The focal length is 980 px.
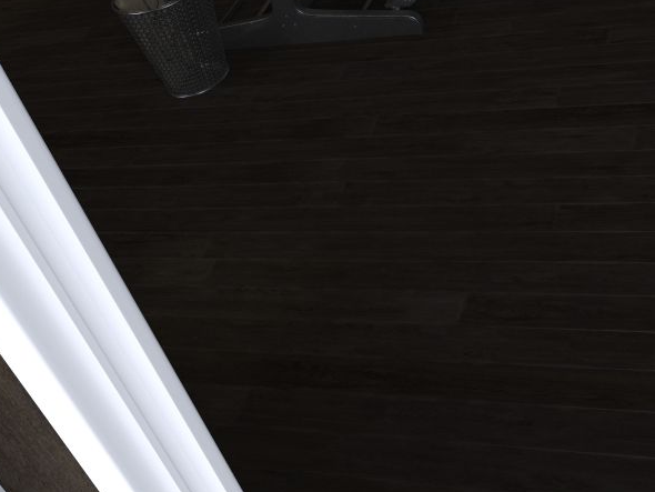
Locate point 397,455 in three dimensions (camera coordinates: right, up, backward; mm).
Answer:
(149, -441, -2071)

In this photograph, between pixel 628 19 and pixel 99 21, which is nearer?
pixel 628 19

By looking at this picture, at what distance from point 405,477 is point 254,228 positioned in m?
1.02

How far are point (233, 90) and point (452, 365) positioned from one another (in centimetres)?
162

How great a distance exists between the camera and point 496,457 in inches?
78.6

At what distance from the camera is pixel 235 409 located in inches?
91.0

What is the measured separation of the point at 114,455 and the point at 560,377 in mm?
1948

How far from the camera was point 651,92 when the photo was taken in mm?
2769

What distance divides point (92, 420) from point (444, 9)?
11.2 feet

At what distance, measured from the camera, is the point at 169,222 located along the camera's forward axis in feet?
9.73

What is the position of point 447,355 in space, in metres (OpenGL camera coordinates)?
(0.28, -0.25, -2.24)

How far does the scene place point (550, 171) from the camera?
8.65ft

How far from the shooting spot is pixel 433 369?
7.30 feet

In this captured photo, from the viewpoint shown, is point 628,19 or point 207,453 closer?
point 207,453

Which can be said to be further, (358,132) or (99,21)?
(99,21)

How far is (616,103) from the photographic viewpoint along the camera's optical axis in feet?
9.11

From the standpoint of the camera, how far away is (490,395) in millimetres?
2119

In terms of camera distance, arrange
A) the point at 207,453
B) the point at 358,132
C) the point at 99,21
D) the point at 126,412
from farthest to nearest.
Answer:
the point at 99,21, the point at 358,132, the point at 207,453, the point at 126,412

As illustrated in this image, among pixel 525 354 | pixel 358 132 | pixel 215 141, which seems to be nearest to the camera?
pixel 525 354

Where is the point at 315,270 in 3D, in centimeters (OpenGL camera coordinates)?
(-3, -6, -260)

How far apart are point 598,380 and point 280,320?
82cm

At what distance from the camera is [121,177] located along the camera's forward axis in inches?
128

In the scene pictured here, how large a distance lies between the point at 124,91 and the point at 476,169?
61.4 inches
